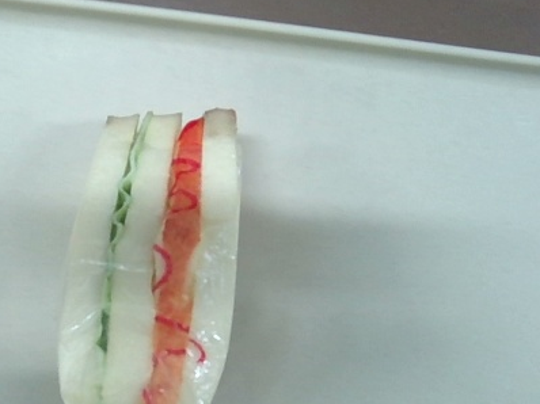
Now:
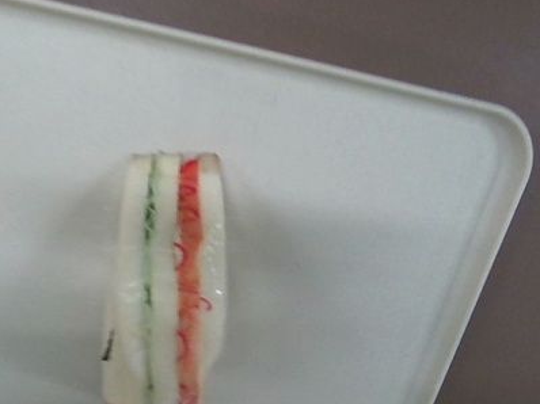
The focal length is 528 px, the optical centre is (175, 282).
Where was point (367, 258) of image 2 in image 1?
[497, 285]
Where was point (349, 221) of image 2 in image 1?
[472, 241]
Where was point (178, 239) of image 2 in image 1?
moved
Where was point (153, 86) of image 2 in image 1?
[215, 94]
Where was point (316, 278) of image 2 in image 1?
[434, 316]
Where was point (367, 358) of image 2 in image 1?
out of view
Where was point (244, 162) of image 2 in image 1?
[335, 178]
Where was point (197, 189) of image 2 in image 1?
moved
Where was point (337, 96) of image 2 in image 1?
[449, 85]
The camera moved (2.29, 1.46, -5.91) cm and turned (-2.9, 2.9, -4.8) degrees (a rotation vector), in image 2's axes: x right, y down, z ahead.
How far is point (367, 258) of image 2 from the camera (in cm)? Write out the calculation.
In image 1: (497, 285)
Lens distortion: small
Corrected for the turn = (497, 285) rotated by (2.9, -2.9, 4.8) degrees = (461, 284)
Shift in x = 461 - 367 = 94 px
Pixels from centre = 461 - 175 = 286 px
Depth = (focal length · move right - pixels from centre · move ahead) / shift = (528 · 2.29 - 286 · (-5.91)) / 94 = (1209.12 - (-1690.26)) / 94 = 2899.38 / 94 = 30.8 cm
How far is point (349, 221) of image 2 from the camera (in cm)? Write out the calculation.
In image 1: (472, 241)
Lens distortion: small
Corrected for the turn = (472, 241) rotated by (2.9, -2.9, 4.8) degrees = (442, 239)
Shift in x = 442 - 349 = 93 px
Pixels from centre = 442 - 175 = 267 px
Depth = (focal length · move right - pixels from centre · move ahead) / shift = (528 · 2.29 - 267 · (-5.91)) / 93 = (1209.12 - (-1577.97)) / 93 = 2787.09 / 93 = 30.0 cm
